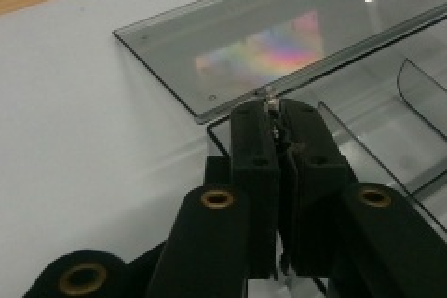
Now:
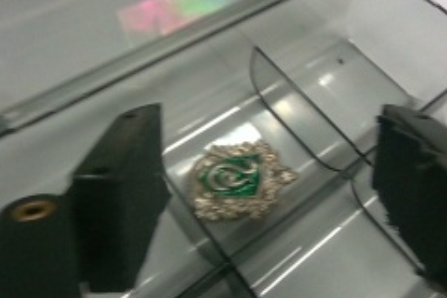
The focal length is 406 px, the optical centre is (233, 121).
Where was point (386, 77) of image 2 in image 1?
out of view
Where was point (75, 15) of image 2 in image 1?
[253, 38]
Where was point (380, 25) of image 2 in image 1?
out of view
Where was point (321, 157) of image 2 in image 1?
out of view
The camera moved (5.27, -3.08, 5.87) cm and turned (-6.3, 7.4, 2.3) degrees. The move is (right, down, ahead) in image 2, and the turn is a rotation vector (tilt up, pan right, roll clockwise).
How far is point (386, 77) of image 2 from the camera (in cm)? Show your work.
Same point in image 1: out of view, so can't triangulate
Depth by eye ≈ 19.2 cm
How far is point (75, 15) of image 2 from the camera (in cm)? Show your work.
Same point in image 1: (253, 38)
Lens distortion: small
Corrected for the turn = (253, 38) rotated by (6.3, -7.4, -2.3) degrees = (196, -10)
Parallax in x = 196 − 75 = 121 px
Pixels from centre = 196 − 233 = -37 px
Depth = (focal length × move right − pixels from centre × move ahead) / parallax = (406 × 5.27 − (-37) × 5.87) / 121 = (2139.62 − (-217.19)) / 121 = 2356.81 / 121 = 19.5 cm
